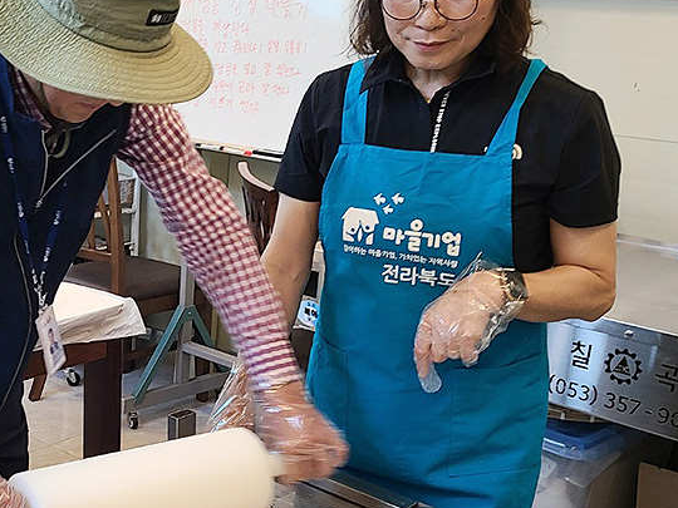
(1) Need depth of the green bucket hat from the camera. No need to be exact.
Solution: It's roughly 169cm from the lens.
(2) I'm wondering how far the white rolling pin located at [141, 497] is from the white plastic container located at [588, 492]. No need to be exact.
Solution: About 168cm.
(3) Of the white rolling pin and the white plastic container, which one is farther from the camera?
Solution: I think the white plastic container.
